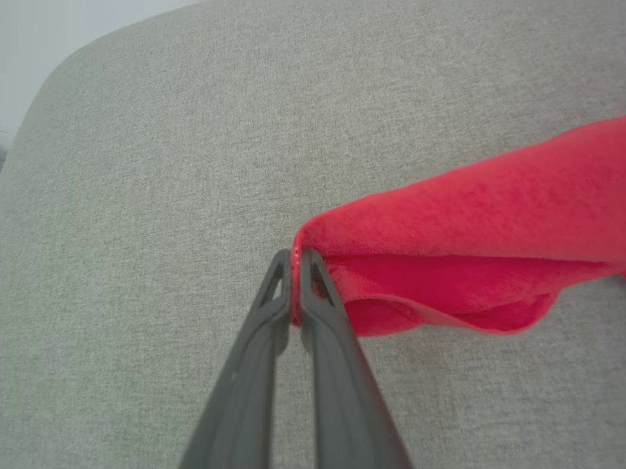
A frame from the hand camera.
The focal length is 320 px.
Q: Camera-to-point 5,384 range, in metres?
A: 0.159 metres
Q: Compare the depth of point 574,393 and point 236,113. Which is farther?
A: Point 236,113
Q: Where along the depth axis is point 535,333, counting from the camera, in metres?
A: 0.123 metres
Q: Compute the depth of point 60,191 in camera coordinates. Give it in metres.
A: 0.203 metres
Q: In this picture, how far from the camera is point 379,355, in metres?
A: 0.129 metres
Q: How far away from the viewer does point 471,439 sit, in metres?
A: 0.117 metres
